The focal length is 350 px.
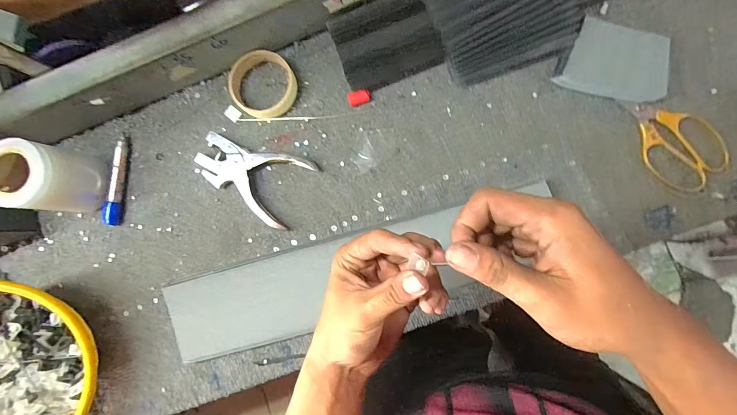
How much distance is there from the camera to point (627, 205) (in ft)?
1.430

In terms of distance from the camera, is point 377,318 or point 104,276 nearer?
point 377,318

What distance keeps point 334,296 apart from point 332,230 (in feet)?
0.606

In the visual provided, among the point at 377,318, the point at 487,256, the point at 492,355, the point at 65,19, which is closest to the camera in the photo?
the point at 487,256

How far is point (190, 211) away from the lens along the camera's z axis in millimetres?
479

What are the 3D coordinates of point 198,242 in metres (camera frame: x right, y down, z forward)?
(-0.231, 0.047, 0.475)

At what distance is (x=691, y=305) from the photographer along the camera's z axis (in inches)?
47.82

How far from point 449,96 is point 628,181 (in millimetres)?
246

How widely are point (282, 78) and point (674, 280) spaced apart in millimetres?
1488

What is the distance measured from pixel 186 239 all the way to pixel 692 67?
2.260 ft

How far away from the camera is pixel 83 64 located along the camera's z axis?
1.346 feet

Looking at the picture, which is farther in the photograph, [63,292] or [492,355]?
[63,292]

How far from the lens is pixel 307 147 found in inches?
18.60

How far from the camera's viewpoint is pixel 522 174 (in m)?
0.446

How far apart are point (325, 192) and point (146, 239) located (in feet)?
0.830

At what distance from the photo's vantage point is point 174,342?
1.515 ft

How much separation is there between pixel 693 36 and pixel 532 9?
216 millimetres

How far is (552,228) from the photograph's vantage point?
20.8 centimetres

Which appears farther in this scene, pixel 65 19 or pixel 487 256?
pixel 65 19

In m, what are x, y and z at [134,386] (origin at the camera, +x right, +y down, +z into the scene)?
(-0.318, 0.243, 0.476)

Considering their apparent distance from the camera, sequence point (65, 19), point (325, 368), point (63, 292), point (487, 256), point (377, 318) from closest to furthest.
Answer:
point (487, 256), point (377, 318), point (325, 368), point (65, 19), point (63, 292)

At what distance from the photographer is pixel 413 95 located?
46.5cm

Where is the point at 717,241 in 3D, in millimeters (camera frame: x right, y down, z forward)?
(1209, 119, 1215)
